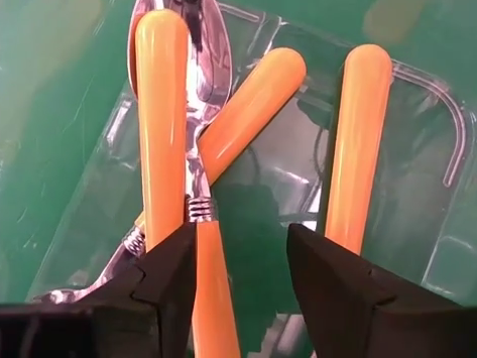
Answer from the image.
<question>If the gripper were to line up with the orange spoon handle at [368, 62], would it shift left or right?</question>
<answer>Right.</answer>
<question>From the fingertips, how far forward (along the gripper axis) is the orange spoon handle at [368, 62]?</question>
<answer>26mm.</answer>
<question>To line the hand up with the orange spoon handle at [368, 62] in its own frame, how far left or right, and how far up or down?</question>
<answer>45mm to the right, 55mm up.</answer>
